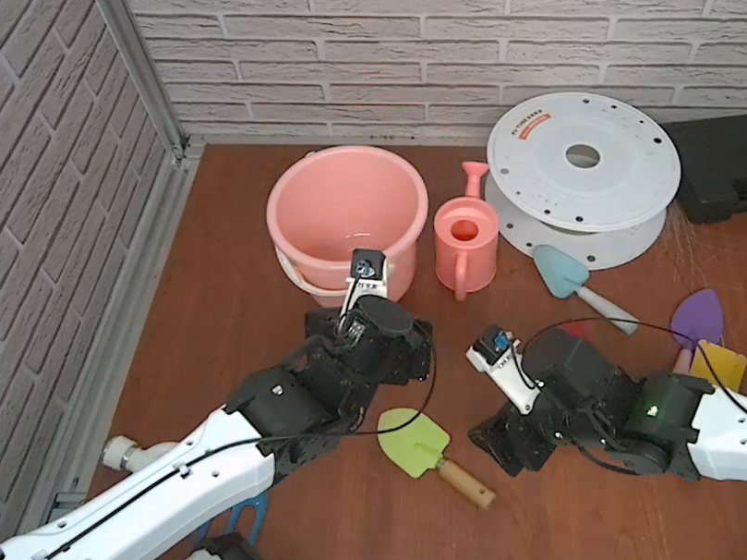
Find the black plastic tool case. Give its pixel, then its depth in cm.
(732, 164), 108.1 cm
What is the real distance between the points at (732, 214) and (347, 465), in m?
0.722
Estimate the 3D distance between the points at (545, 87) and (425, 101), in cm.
21.3
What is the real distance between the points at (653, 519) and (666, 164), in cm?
52.8
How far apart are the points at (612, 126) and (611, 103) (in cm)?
5.1
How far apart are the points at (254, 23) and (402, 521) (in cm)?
77.2
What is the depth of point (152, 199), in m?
1.189
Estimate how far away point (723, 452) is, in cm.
53.2
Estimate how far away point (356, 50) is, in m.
1.112
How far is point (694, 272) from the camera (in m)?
1.059
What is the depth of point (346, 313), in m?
0.582
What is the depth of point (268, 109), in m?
1.214
